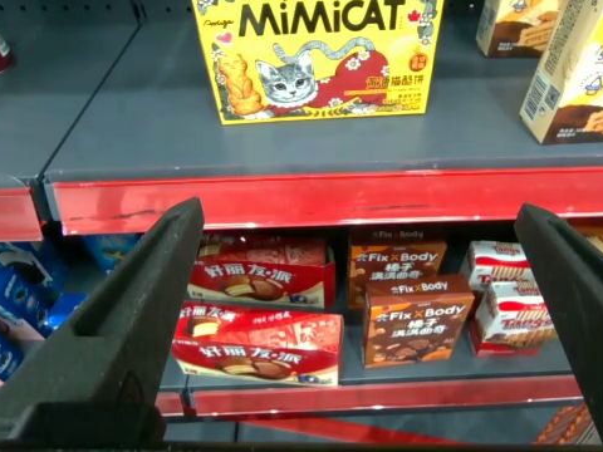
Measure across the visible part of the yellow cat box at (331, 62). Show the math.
Real span ≈ 18.3 cm
Opposite edges: (206, 62), (432, 62)
Apparent span = 432 - 206 = 226 px
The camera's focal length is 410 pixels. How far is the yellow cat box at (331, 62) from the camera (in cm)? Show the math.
Distance from the camera = focal length * real span / apparent span = 410 * 18.3 / 226 = 33.2 cm
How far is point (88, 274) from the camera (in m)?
0.744
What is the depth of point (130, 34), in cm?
48.1
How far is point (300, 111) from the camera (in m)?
0.356
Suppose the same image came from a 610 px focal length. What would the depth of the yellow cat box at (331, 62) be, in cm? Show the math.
Distance from the camera = focal length * real span / apparent span = 610 * 18.3 / 226 = 49.4 cm
